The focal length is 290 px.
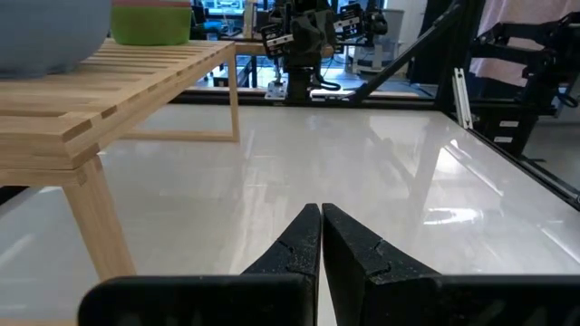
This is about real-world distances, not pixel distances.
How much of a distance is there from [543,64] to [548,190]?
0.480 m

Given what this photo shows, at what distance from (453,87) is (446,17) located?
0.162m

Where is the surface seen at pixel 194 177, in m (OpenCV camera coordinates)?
(-0.148, 0.017, 0.442)

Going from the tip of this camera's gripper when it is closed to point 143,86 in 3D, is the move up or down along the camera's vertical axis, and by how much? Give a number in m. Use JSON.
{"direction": "up", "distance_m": 0.077}

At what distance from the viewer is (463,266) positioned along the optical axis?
0.312 m

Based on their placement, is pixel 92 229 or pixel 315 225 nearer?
pixel 315 225

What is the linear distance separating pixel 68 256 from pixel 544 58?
1.039 m

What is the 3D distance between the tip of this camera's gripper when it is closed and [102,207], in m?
0.126

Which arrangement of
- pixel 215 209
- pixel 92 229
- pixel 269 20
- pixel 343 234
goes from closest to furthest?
pixel 343 234
pixel 92 229
pixel 215 209
pixel 269 20

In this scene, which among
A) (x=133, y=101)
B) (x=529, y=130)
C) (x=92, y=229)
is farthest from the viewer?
(x=529, y=130)

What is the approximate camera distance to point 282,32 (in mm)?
534

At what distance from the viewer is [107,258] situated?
168 mm

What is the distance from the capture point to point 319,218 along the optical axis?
9.1cm

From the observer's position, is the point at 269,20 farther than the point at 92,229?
Yes

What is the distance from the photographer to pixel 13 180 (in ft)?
0.461

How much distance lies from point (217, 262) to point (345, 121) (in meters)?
0.473

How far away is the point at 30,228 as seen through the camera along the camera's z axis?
33.0 centimetres

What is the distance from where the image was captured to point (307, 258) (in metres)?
0.065

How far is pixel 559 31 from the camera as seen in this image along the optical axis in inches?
27.97

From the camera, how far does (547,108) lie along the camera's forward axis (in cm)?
75.4

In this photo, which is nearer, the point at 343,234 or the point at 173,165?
the point at 343,234

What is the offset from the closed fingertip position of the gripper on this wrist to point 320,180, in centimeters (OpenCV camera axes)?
(3.2, 0.4, 33.5)

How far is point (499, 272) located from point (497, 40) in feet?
2.904

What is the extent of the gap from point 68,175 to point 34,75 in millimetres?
140

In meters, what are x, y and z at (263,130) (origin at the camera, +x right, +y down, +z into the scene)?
(-0.061, -0.072, 0.610)

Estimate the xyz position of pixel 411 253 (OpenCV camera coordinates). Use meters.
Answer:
(0.132, 0.097, 0.324)

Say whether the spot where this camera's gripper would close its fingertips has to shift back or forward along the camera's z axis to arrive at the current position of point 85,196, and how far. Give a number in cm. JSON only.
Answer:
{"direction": "forward", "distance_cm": 4.0}
